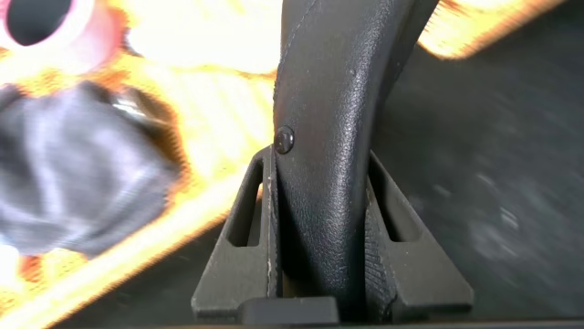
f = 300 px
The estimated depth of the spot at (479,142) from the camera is 25.7 cm.
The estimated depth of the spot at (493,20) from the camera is 25.6 cm.
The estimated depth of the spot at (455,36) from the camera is 26.4 cm.
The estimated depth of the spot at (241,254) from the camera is 7.5 cm.
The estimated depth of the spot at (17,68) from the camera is 33.0 cm.
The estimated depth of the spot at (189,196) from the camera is 27.4 cm.
